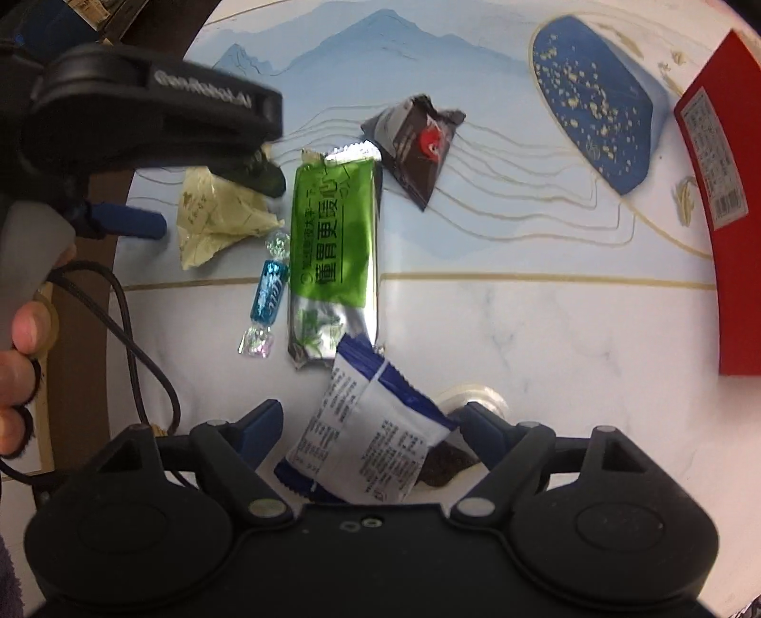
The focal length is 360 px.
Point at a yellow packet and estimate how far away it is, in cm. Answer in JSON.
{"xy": [214, 224], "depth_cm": 16.5}
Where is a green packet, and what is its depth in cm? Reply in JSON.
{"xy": [338, 238], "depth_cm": 17.0}
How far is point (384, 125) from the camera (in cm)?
16.2
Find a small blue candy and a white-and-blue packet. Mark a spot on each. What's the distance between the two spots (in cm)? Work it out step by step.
Small blue candy: at (269, 290), depth ~ 18.3 cm
White-and-blue packet: at (376, 438), depth ~ 14.5 cm
Offset in the image plane ~ 8.7 cm
Depth offset = 18.3 - 14.5 = 3.8 cm
Straight-line distance = sqrt(offset in the image plane**2 + depth offset**2) = sqrt(8.7**2 + 3.8**2) = 9.5 cm
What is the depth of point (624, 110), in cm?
17.1
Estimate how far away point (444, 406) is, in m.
0.173
